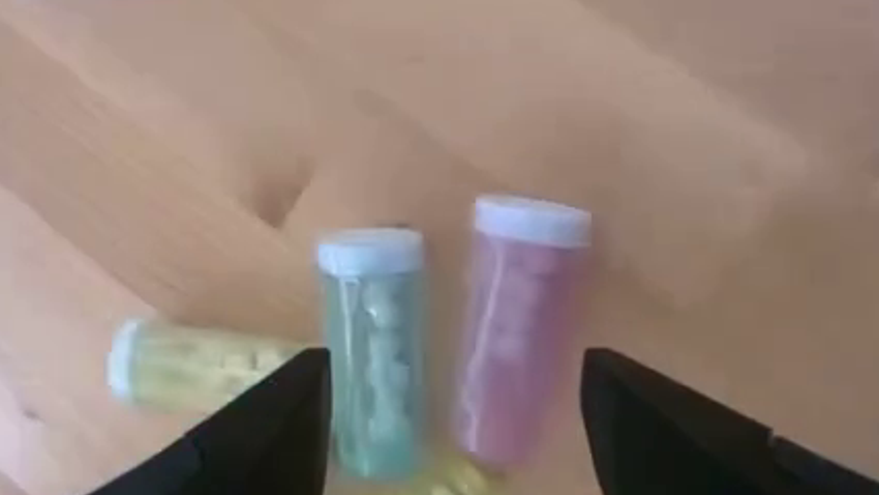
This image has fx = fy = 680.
If a spotlight sweeping sideways lit the pale teal bottle at column 371, row 259 first and then the pinkish bottle at column 530, row 233, which way was it moving, left or right?
Answer:
right
Which side of the pale teal bottle at column 371, row 259 needs a block so the pinkish bottle at column 530, row 233 can't slide sideways into it, left or right, from the camera's view?
Answer:
right
